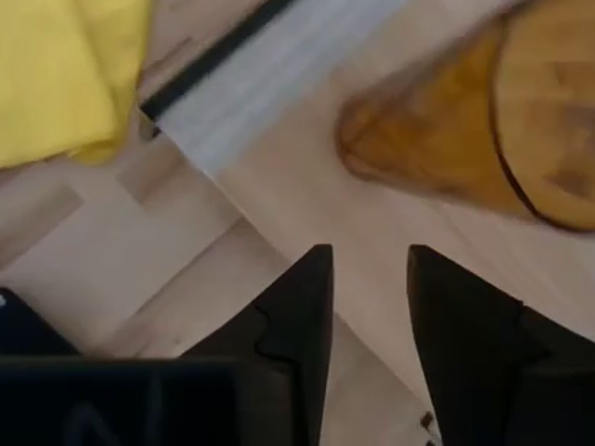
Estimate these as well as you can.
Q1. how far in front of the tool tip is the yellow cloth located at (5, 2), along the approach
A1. 27.3 cm ahead.

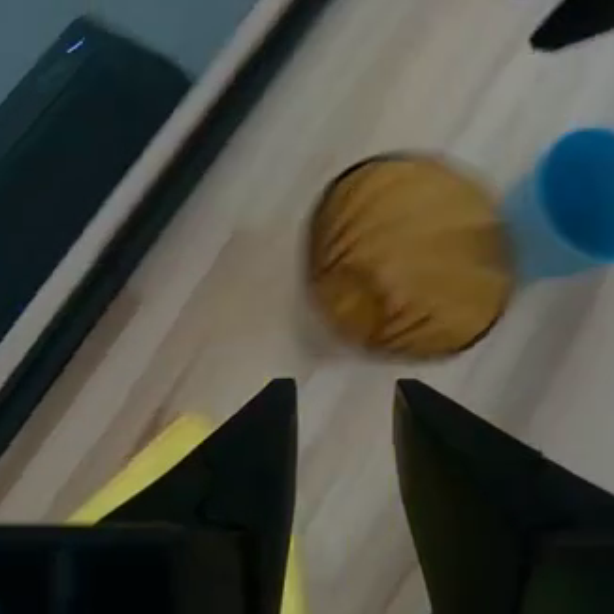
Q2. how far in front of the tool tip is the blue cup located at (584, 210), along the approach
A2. 29.4 cm ahead.

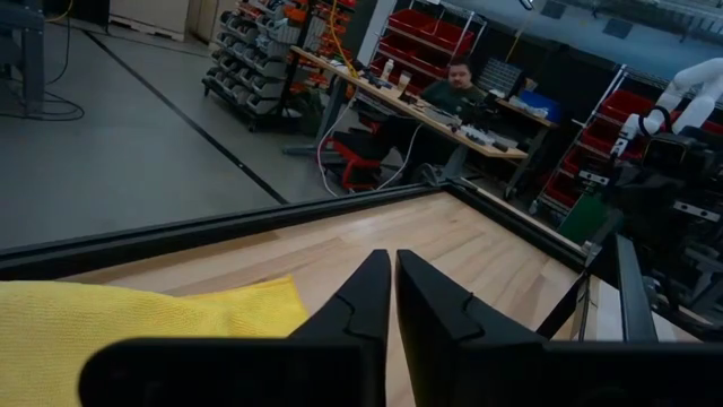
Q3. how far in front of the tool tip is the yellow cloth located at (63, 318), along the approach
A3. 7.6 cm ahead.

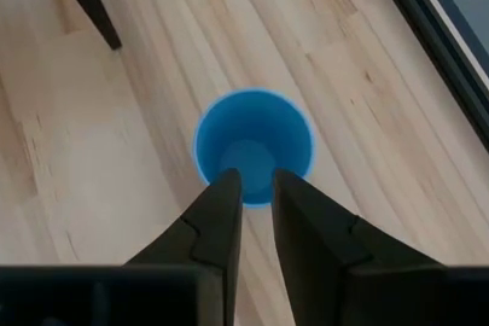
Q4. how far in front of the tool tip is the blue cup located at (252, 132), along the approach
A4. 21.7 cm ahead.

